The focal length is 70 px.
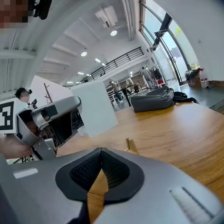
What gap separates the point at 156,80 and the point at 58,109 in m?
5.28

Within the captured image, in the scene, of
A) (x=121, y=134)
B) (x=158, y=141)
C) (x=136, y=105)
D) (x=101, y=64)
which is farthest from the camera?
(x=101, y=64)

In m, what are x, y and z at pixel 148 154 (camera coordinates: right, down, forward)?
(0.116, 0.130, 0.202)

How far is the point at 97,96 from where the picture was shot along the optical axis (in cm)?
17.8

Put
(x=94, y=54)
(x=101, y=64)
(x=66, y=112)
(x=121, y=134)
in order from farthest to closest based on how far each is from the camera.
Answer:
(x=101, y=64)
(x=94, y=54)
(x=121, y=134)
(x=66, y=112)

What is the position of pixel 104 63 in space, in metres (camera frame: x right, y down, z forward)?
(-0.544, -4.216, 5.586)

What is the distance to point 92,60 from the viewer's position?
522.8cm

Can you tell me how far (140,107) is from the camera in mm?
561

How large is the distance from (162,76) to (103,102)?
5.05 m

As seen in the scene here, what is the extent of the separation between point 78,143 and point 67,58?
639.2 centimetres

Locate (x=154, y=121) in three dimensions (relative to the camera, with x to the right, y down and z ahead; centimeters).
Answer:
(22.4, 4.8, 36.2)

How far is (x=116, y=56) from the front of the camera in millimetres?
5206

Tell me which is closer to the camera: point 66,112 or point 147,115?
point 66,112

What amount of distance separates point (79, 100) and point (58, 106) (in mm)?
50

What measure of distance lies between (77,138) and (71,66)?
259.16 inches

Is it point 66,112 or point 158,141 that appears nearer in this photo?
point 66,112

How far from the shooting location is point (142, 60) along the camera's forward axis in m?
4.84

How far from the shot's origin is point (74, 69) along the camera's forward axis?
5.14m

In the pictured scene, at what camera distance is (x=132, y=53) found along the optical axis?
487.4 centimetres

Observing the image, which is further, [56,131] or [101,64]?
[101,64]

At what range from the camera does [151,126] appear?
1.103 feet

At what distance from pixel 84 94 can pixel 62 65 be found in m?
6.83

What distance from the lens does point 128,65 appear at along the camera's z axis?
5.21 metres
